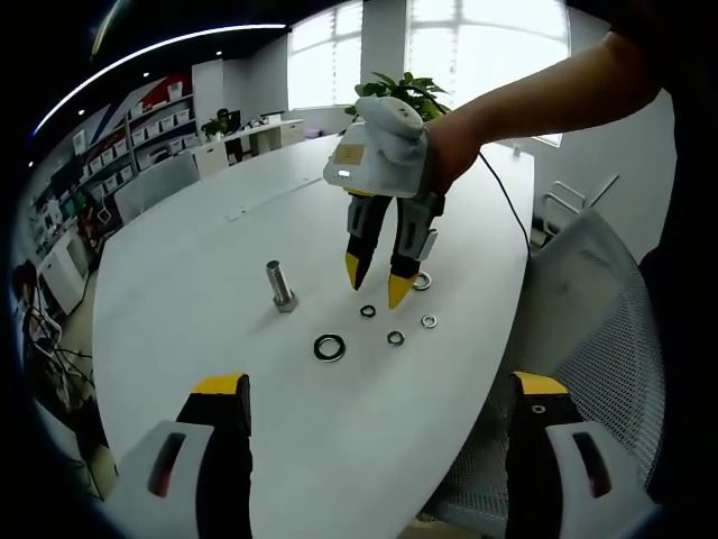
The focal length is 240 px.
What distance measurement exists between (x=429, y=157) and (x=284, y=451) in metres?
0.283

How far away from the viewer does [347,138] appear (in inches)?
5.85

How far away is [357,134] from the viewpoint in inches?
5.64

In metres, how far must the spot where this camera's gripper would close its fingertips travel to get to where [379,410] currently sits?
0.104

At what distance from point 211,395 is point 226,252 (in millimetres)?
377

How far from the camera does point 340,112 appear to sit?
285.3 centimetres

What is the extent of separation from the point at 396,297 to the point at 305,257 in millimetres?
182

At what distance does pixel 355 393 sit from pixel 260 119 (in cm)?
391.2

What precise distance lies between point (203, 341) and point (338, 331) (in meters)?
0.179

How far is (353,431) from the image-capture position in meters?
0.179

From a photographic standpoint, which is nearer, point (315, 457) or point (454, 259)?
point (315, 457)

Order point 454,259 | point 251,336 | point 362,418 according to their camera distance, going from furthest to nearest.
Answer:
1. point 454,259
2. point 251,336
3. point 362,418

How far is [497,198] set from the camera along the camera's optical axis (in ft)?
1.897

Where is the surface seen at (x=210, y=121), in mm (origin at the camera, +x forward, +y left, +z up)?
(2050, 2101, 1981)

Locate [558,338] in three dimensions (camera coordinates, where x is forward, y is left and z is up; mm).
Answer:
(209, -218, -75)

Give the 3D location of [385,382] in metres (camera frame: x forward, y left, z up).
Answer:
(0.217, -0.013, -0.106)

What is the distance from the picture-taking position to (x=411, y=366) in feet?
0.754

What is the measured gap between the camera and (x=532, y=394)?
0.247ft

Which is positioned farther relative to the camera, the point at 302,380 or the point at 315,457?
the point at 302,380

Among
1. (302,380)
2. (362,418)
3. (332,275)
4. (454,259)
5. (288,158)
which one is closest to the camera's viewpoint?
(362,418)

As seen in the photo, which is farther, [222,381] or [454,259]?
[454,259]

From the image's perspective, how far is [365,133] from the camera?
0.140m

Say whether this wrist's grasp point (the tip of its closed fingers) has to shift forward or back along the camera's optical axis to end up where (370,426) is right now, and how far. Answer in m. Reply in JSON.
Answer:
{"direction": "forward", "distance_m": 0.067}

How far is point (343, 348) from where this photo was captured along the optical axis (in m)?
0.245

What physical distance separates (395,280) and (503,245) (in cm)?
28.1

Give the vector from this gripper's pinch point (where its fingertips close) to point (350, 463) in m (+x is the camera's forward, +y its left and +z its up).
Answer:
(0.040, 0.022, -0.103)

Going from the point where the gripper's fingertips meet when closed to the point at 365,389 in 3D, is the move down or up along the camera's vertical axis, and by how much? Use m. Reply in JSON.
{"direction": "down", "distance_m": 0.052}
